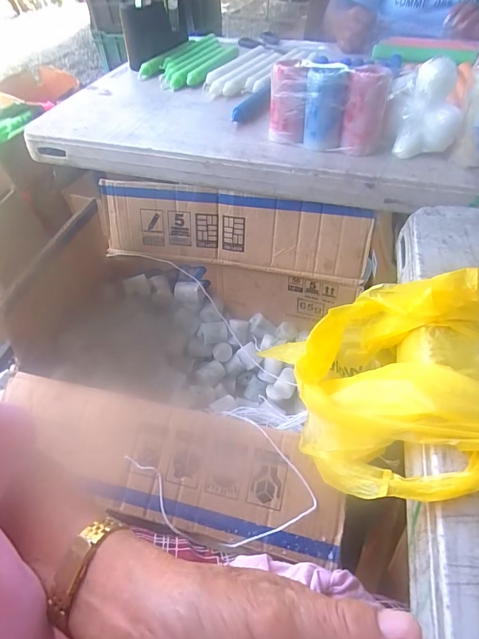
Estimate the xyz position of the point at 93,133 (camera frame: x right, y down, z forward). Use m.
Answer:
(-0.244, -0.310, 0.614)

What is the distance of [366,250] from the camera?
0.532 m

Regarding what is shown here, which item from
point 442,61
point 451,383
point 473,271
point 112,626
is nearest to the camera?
point 112,626

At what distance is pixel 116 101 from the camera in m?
0.696

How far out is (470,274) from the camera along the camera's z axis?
29.7cm

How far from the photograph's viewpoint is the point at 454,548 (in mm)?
201

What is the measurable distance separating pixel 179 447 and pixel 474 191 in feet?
1.510

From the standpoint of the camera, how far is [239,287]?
644mm

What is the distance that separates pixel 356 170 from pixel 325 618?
18.69 inches

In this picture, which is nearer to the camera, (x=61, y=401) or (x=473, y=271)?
(x=473, y=271)

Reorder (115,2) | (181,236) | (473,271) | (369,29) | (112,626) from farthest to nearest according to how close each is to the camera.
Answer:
(115,2), (369,29), (181,236), (473,271), (112,626)

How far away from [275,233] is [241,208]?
6.5cm

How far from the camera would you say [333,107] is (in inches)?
18.46

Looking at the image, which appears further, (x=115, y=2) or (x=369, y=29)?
(x=115, y=2)

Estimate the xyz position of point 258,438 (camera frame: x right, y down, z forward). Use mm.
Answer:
(21, 131, 405)

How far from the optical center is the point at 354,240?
529 mm

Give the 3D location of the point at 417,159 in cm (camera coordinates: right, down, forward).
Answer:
(23.1, -20.7, 47.8)

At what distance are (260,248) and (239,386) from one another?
270 millimetres

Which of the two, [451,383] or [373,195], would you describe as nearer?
[451,383]

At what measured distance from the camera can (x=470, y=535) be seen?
0.204m

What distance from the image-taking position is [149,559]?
0.180 meters

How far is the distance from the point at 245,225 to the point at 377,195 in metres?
0.193

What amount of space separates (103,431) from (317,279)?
1.211ft
